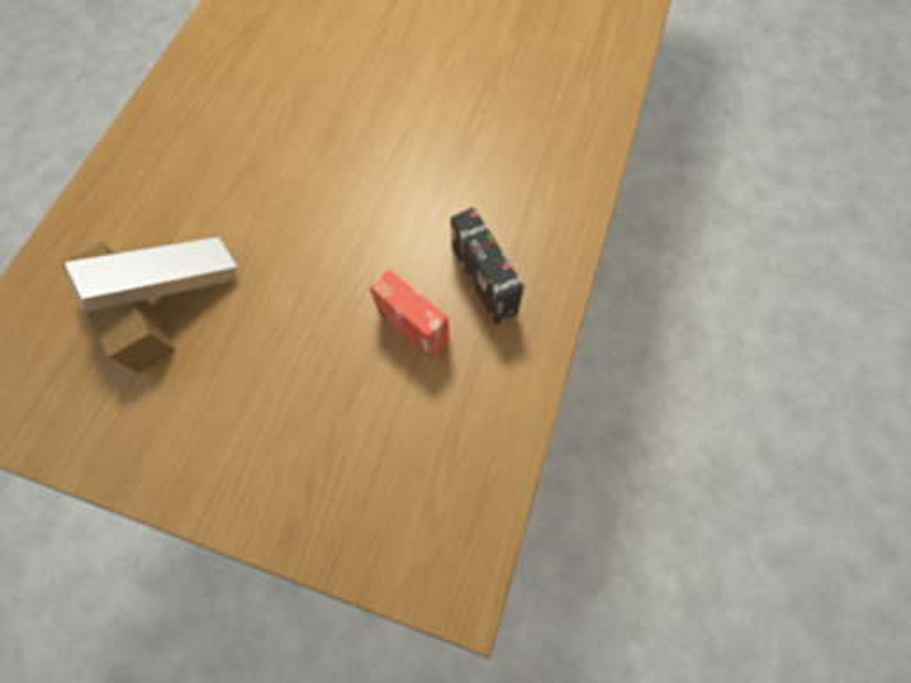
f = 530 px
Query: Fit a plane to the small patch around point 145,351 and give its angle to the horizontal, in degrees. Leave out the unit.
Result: 90
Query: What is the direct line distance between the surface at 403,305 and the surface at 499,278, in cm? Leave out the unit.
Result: 8.9
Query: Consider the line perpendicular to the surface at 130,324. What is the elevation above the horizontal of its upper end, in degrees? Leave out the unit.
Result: 89
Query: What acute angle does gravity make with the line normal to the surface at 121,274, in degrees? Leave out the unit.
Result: 30
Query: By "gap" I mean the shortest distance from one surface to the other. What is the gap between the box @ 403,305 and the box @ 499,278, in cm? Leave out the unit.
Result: 4.7
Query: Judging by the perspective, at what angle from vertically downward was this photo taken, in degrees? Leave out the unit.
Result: 21
